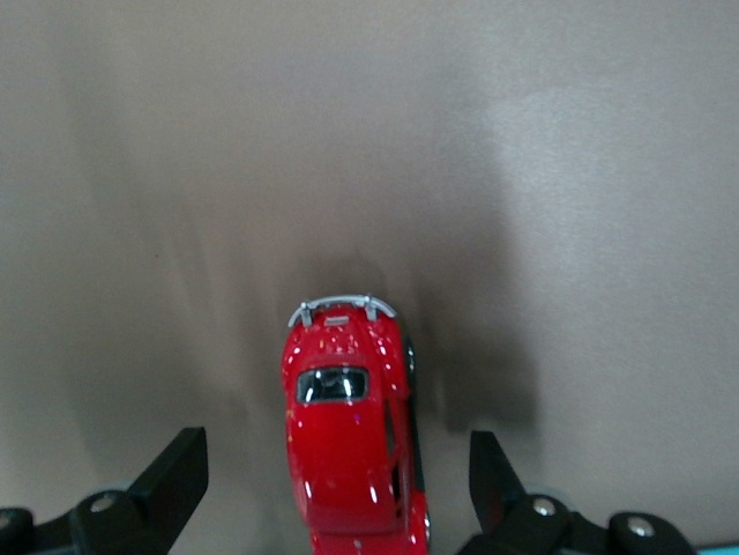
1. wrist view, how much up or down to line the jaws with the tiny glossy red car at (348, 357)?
Up 1.4 in.
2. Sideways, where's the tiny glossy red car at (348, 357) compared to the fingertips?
Right 0.1 in.
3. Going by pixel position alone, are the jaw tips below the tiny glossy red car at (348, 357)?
Yes.
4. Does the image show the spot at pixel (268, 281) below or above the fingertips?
Above.
